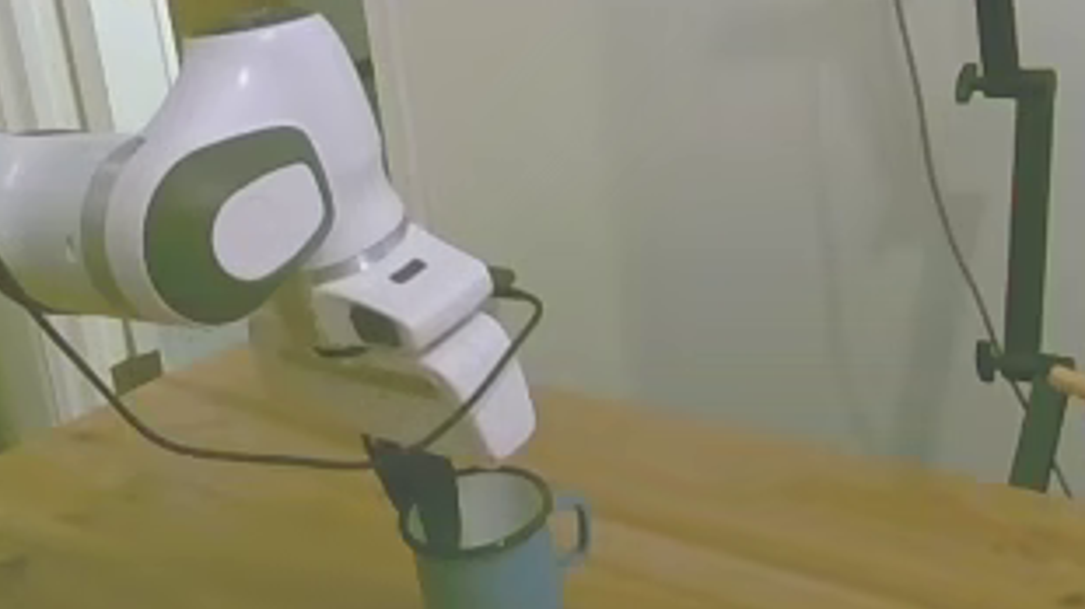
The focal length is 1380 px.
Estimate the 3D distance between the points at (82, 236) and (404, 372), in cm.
19.1
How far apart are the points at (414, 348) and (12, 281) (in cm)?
20.9
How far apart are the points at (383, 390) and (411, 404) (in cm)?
2.1
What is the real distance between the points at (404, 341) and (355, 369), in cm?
8.9
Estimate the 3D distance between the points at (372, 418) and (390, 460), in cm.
3.9
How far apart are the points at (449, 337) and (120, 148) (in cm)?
19.1
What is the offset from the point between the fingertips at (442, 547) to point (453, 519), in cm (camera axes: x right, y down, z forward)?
0.7, -2.0, -1.2
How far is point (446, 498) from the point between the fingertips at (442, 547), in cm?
4.1
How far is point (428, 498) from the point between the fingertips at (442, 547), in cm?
5.2
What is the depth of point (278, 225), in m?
0.654
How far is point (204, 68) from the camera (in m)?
0.674
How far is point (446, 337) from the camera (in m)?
0.712
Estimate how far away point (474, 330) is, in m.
0.718
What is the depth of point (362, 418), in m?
0.791
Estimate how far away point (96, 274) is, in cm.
65.2
